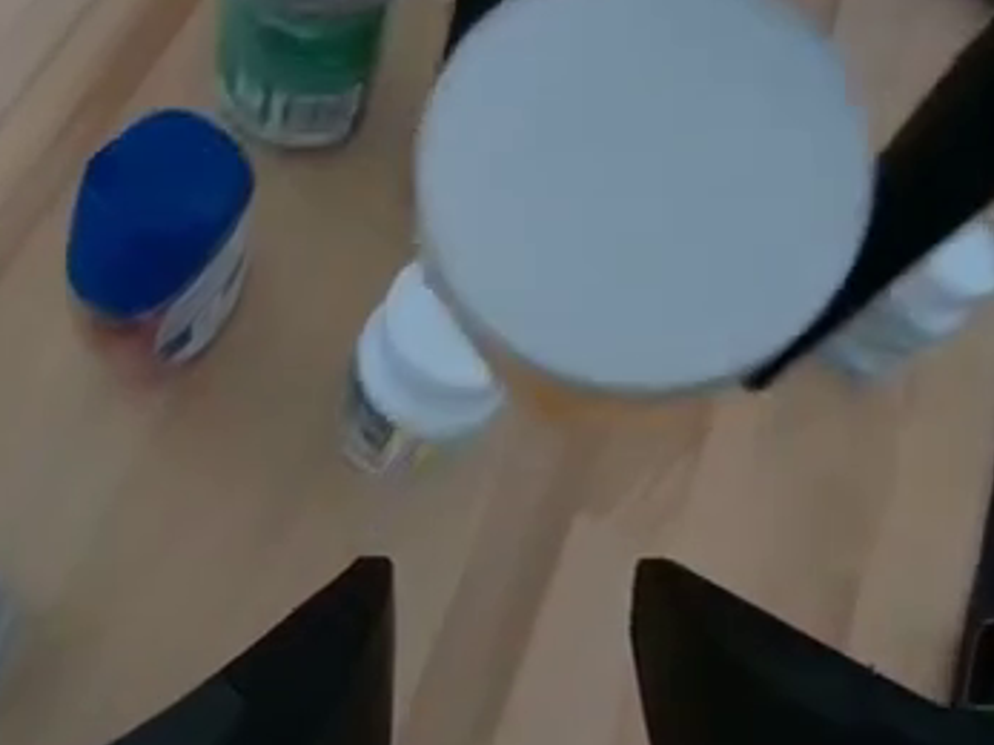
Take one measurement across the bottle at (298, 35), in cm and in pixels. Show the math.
Actual size ≈ 5.9 cm
Edges: (219, 35), (382, 35)
Size in pixels = 382 - 219 = 163 px
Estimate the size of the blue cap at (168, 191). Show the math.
Actual size ≈ 6.3 cm
Edges: (72, 288), (226, 134)
Size in pixels = √((226 - 72)² + (288 - 134)²) = 218 px
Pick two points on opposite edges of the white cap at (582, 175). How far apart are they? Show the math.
Actual size ≈ 4.5 cm
Edges: (416, 165), (868, 193)
Size in pixels = √((868 - 416)² + (193 - 165)²) = 453 px
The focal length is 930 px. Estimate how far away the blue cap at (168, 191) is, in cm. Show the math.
Depth = focal length × actual size / size in pixels = 930 × 6.3 / 218 = 26.9 cm
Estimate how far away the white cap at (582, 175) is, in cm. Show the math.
Depth = focal length × actual size / size in pixels = 930 × 4.5 / 453 = 9.2 cm
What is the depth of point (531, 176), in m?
0.094
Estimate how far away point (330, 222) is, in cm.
37.3
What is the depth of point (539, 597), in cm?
39.1
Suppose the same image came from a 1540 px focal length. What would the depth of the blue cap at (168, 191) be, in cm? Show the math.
Depth = focal length × actual size / size in pixels = 1540 × 6.3 / 218 = 44.5 cm
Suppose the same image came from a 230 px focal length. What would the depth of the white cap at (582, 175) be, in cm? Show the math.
Depth = focal length × actual size / size in pixels = 230 × 4.5 / 453 = 2.3 cm
